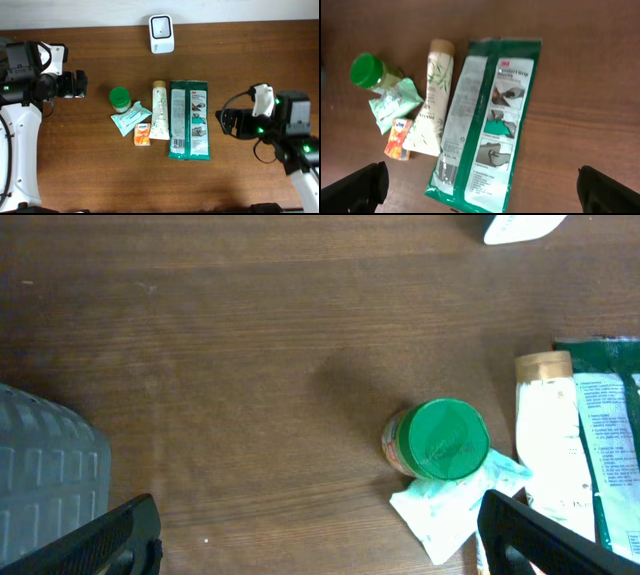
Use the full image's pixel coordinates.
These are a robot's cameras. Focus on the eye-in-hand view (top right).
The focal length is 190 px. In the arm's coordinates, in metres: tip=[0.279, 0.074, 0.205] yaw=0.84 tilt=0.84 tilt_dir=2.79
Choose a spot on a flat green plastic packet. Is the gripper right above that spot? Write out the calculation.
Flat green plastic packet: at (491, 117)
Spot straight below the gripper: (533, 174)
Error right in the picture ≈ -0.058 m
Error up in the picture ≈ 0.087 m
Picture right, in the arm's axes = (cos(yaw), sin(yaw)) = (cos(0.84), sin(0.84)) = (0.667, 0.745)
Picture up, in the arm's axes = (-sin(yaw), cos(yaw)) = (-0.745, 0.667)
Move = error right · picture right + error up · picture up = -0.058 · (0.667, 0.745) + 0.087 · (-0.745, 0.667) = (-0.104, 0.015) m
New position = tip + move = (0.279, 0.074) + (-0.104, 0.015) = (0.175, 0.089) m
Length of the move = √((-0.104)² + 0.015²) = 0.105 m
Lined up (within 0.02 m)? 0.105 ≥ 0.02, so no
